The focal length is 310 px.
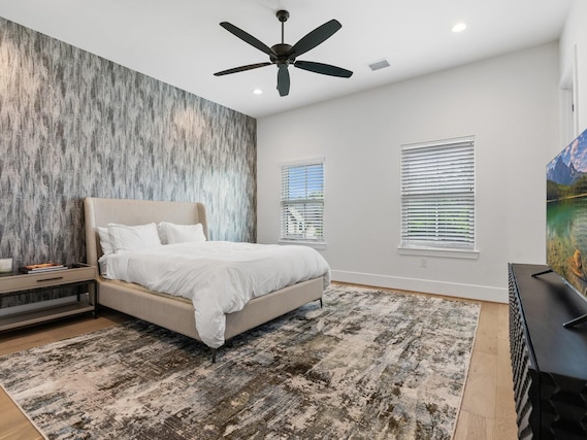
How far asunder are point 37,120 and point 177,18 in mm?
1832

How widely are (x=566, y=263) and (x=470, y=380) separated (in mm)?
1032

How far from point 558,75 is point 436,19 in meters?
1.63

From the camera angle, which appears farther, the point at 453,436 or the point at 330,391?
the point at 330,391

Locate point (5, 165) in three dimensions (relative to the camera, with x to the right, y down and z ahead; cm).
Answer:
(-283, -54, 306)

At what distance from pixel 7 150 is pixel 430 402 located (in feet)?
13.8

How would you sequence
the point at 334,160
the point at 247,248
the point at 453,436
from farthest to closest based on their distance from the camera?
the point at 334,160
the point at 247,248
the point at 453,436

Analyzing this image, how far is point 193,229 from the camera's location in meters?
4.36

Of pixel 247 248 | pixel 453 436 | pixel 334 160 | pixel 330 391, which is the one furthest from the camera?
pixel 334 160

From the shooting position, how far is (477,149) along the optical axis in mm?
3989

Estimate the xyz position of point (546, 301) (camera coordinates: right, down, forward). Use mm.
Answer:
(1209, 390, 1510)

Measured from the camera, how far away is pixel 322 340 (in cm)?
269

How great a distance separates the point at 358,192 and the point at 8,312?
448cm

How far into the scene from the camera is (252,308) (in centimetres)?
262

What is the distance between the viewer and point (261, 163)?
6135mm

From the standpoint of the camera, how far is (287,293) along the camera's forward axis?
9.96 ft

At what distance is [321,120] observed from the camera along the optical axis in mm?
5336

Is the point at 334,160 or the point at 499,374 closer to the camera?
the point at 499,374

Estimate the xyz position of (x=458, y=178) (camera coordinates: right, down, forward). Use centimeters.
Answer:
(217, -54, 414)

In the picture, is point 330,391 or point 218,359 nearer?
point 330,391

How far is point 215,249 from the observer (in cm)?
334

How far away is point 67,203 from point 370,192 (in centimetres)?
397

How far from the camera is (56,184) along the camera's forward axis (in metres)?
3.41
